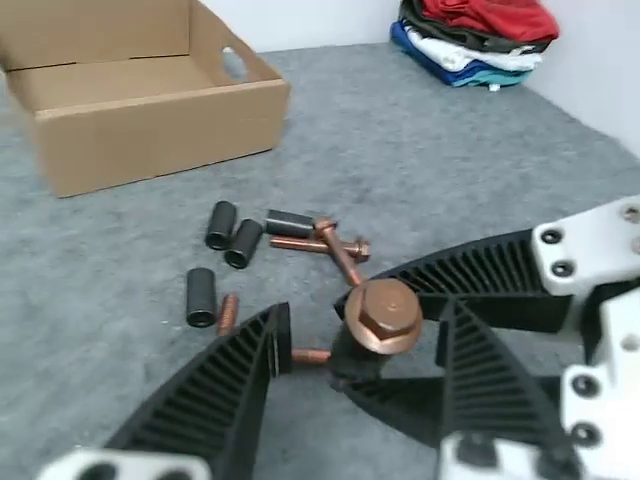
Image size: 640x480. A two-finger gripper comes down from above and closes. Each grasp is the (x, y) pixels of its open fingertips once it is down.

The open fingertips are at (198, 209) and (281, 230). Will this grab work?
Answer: No

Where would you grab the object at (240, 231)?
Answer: [[201, 209], [266, 269]]

